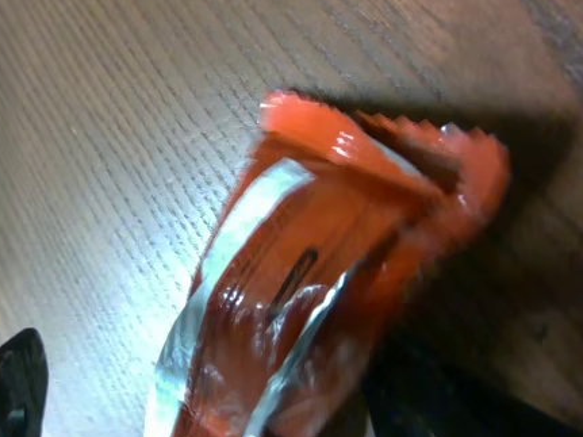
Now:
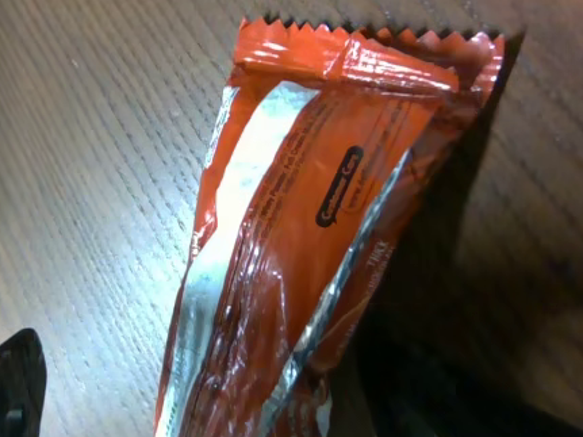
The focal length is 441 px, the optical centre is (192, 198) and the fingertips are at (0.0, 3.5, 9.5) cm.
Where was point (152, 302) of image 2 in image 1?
[152, 360]
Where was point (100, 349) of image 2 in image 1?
[103, 406]
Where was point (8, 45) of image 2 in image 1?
[10, 110]
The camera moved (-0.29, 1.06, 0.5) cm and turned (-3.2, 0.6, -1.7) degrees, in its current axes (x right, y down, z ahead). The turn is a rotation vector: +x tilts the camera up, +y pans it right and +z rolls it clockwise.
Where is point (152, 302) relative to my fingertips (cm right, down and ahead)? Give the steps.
Same point in image 1: (152, 360)
Lens distortion: small
Corrected for the turn = (152, 360) rotated by (3.2, -0.6, 1.7) degrees = (144, 331)
Disparity in y = 331 - 302 = 29 px
Pixels from centre = 331 - 198 = 133 px
Depth = (focal length × move down - pixels from centre × move ahead) / disparity = (441 × 1.06 - 133 × 0.5) / 29 = (467.46 - 66.5) / 29 = 400.96 / 29 = 13.8 cm
Right of the camera = (x - centre x) × depth / focal length = (152 - 192) × 13.8 / 441 = -1.3 cm
Down from the camera = (y - centre y) × depth / focal length = (302 - 198) × 13.8 / 441 = 3.3 cm
From the fingertips = (right, down, depth) - fingertips = (-1.3, 3.3, 13.8) - (0.0, 3.5, 9.5) = (-1.3, -0.2, 4.3) cm
Is that point where the fingertips would close? no
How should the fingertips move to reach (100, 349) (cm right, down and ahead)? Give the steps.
Same point in image 1: (103, 406)
Lens distortion: small
Corrected for the turn = (103, 406) rotated by (3.2, -0.6, 1.7) degrees = (95, 374)
Disparity in y = 374 - 349 = 25 px
Pixels from centre = 374 - 198 = 176 px
Depth = (focal length × move down - pixels from centre × move ahead) / disparity = (441 × 1.06 - 176 × 0.5) / 25 = (467.46 - 88) / 25 = 379.46 / 25 = 15.2 cm
Right of the camera = (x - centre x) × depth / focal length = (100 - 192) × 15.2 / 441 = -3.2 cm
Down from the camera = (y - centre y) × depth / focal length = (349 - 198) × 15.2 / 441 = 5.2 cm
From the fingertips = (right, down, depth) - fingertips = (-3.2, 5.2, 15.2) - (0.0, 3.5, 9.5) = (-3.2, 1.7, 5.7) cm
Is that point where the fingertips would close? no
